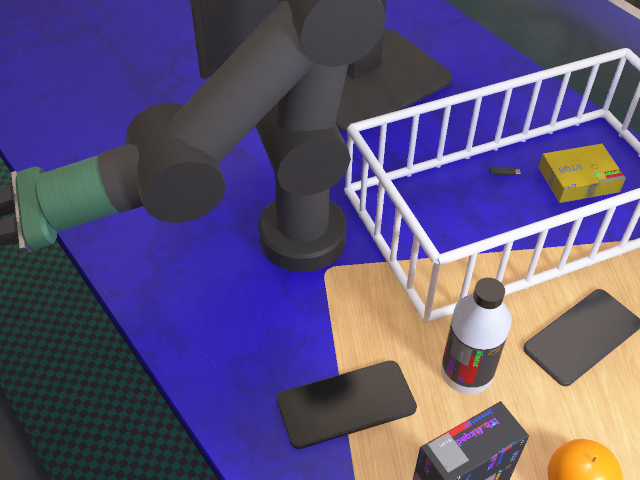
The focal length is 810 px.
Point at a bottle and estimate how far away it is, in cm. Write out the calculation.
Position in the image: (476, 338)
Endpoints: (450, 326), (504, 344)
Apparent size = √((504 − 450)² + (344 − 326)²) = 57 px
Actual size ≈ 5.8 cm
Depth = focal length × actual size / apparent size = 810 × 5.8 / 57 = 82.4 cm
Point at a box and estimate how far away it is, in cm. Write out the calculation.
Position in the image: (581, 173)
Endpoints: (545, 179), (617, 166)
Apparent size = √((617 − 545)² + (179 − 166)²) = 73 px
Actual size ≈ 9.7 cm
Depth = focal length × actual size / apparent size = 810 × 9.7 / 73 = 107.6 cm
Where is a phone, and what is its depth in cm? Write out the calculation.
Position in the image: (345, 404)
Endpoints: (283, 422), (407, 384)
Apparent size = √((407 − 283)² + (422 − 384)²) = 130 px
Actual size ≈ 14.5 cm
Depth = focal length × actual size / apparent size = 810 × 14.5 / 130 = 90.3 cm
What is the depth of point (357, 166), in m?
1.137
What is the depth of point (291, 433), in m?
0.862
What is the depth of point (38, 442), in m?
1.852
